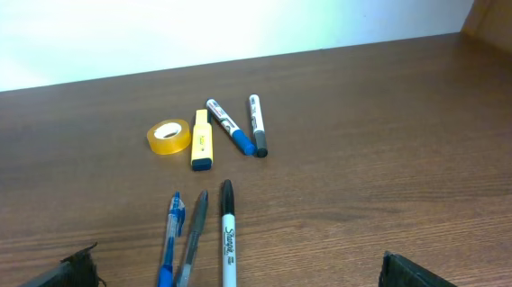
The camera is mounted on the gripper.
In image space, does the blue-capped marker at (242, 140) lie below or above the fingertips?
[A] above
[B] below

A

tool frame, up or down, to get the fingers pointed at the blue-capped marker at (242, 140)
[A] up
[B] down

B

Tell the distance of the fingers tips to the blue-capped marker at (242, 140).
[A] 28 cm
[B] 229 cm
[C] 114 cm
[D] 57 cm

A

